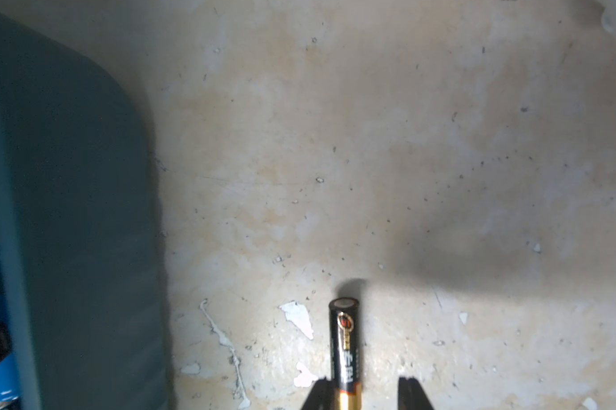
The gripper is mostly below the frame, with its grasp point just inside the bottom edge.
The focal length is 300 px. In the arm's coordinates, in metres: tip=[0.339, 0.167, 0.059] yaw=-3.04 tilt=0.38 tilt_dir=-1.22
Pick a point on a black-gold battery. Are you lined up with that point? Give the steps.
Black-gold battery: at (345, 348)
Going straight down, the gripper lands at: (371, 332)
Gap right in the picture ≈ -0.010 m
Gap up in the picture ≈ -0.002 m
Picture right, in the arm's axes = (cos(yaw), sin(yaw)) = (cos(-3.04), sin(-3.04)) = (-0.995, -0.101)
Picture up, in the arm's axes = (-sin(yaw), cos(yaw)) = (0.101, -0.995)
Move = gap right * picture right + gap up * picture up = -0.010 * (-0.995, -0.101) + (-0.002) * (0.101, -0.995) = (0.010, 0.003) m
Goal = tip + move = (0.339, 0.167) + (0.010, 0.003) = (0.349, 0.170) m
Distance to move = sqrt(0.010^2 + 0.003^2) = 0.010 m
Lined up (within 0.02 m)? 0.010 < 0.02, so yes
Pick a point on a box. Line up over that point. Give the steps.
Box: at (78, 243)
Going straight down, the gripper lands at: (371, 332)
Gap right in the picture ≈ -0.091 m
Gap up in the picture ≈ 0.045 m
Picture right, in the arm's axes = (cos(yaw), sin(yaw)) = (cos(-3.04), sin(-3.04)) = (-0.995, -0.101)
Picture up, in the arm's axes = (-sin(yaw), cos(yaw)) = (0.101, -0.995)
Move = gap right * picture right + gap up * picture up = -0.091 * (-0.995, -0.101) + 0.045 * (0.101, -0.995) = (0.095, -0.036) m
Goal = tip + move = (0.339, 0.167) + (0.095, -0.036) = (0.434, 0.131) m
Distance to move = sqrt(0.095^2 + (-0.036)^2) = 0.102 m
Lined up before moving (within 0.02 m)? 0.102 >= 0.02, so no
